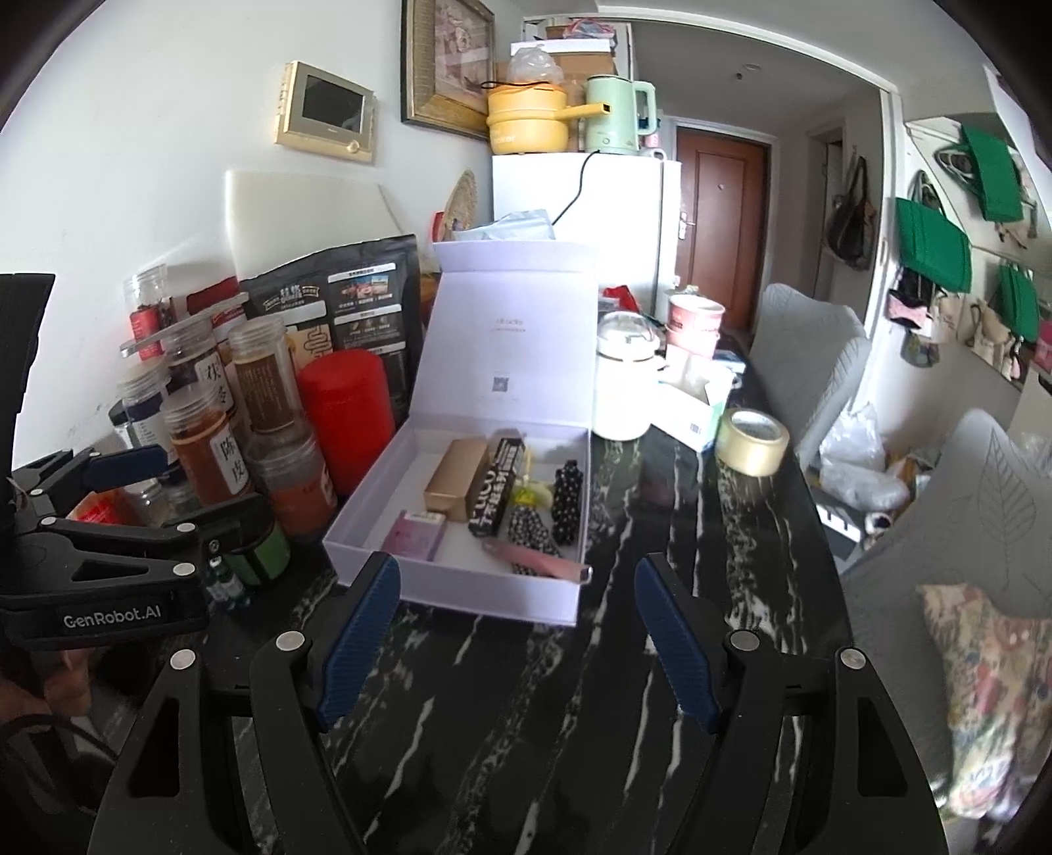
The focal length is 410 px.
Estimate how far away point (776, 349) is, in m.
0.734
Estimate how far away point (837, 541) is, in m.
1.182
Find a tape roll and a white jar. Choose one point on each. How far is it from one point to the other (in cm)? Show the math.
Tape roll: at (750, 440), depth ≈ 45.9 cm
White jar: at (626, 360), depth ≈ 47.7 cm
Difference in the image plane ≈ 19.2 cm
Depth difference = 47.7 − 45.9 = 1.8 cm
Total distance = √(difference in the image plane² + depth difference²) = √(19.2² + 1.8²) = 19.3 cm
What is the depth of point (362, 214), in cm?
59.6
